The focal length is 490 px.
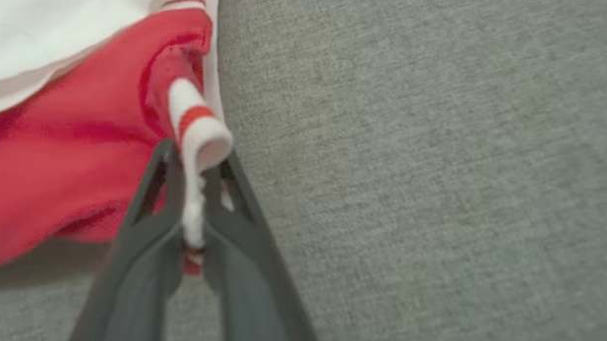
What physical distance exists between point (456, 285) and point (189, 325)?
61 millimetres

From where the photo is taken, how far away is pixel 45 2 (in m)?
0.123

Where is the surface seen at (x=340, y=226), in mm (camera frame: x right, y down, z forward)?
(8, 14, 129)

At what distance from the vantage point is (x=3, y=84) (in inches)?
4.54

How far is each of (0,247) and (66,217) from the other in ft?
0.066

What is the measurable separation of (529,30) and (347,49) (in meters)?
0.049

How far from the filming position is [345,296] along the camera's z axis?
122mm

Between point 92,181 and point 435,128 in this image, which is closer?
point 92,181

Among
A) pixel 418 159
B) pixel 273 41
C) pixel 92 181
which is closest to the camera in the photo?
pixel 92 181

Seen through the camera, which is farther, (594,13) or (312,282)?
(594,13)

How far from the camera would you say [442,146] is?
137 millimetres

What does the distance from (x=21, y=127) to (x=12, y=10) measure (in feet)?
0.116

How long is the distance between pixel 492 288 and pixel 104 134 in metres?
0.096

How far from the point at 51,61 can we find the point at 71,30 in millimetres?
11

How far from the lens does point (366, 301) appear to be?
4.78 inches

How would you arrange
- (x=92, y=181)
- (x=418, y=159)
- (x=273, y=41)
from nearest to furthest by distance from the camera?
(x=92, y=181) → (x=418, y=159) → (x=273, y=41)

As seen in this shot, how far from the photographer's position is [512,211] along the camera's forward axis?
0.129 m

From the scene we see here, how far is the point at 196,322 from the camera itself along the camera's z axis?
4.72 inches

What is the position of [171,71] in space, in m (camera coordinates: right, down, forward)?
(-0.029, -0.022, 0.103)

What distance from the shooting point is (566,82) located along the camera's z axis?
0.143 meters

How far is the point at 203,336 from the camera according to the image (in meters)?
0.119

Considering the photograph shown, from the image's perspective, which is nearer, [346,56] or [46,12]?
[46,12]

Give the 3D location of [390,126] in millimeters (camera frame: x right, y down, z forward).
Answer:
(22, -12, 140)
